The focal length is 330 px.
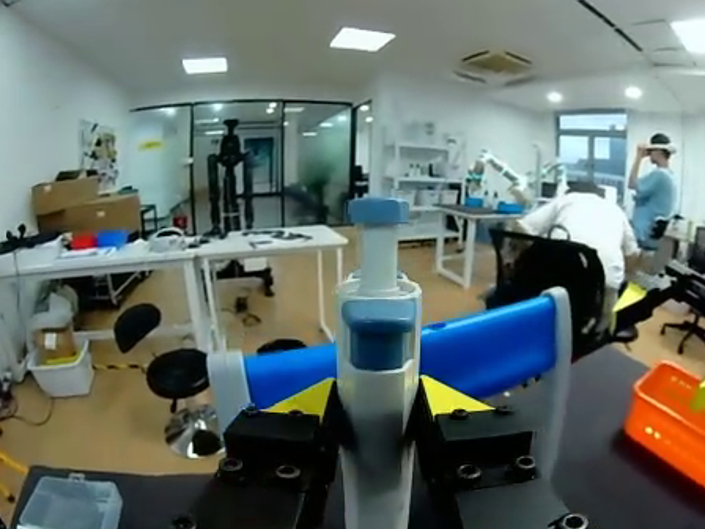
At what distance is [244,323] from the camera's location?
2439mm

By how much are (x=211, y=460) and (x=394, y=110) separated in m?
4.545

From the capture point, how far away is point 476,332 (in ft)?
0.754

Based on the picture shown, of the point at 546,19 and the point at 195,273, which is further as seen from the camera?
the point at 546,19

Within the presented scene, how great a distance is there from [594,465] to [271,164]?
5833 millimetres

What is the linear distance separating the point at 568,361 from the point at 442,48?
397.7 cm

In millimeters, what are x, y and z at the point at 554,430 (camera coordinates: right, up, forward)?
(203, -173, 265)

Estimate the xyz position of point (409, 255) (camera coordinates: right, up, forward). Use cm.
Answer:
(73.6, 10.9, 424.4)

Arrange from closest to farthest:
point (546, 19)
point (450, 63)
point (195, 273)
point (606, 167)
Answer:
point (195, 273) < point (546, 19) < point (450, 63) < point (606, 167)

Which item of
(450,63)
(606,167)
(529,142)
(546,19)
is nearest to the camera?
(546,19)

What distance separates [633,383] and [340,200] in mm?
5837

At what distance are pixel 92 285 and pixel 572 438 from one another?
3265 mm

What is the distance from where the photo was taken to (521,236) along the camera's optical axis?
1.073 meters

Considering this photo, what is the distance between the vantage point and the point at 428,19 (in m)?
2.463

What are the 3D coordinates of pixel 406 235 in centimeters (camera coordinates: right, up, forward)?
(76.1, 40.7, 463.7)

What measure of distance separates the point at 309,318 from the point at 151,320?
141.2cm

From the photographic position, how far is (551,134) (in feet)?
17.545

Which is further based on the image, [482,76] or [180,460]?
[482,76]

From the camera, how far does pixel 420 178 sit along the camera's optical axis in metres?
4.490

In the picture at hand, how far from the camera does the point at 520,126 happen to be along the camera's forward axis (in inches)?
199.85

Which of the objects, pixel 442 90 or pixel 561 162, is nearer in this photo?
pixel 561 162

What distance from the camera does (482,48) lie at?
9.739 ft

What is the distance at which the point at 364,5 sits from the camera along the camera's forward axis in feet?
7.508
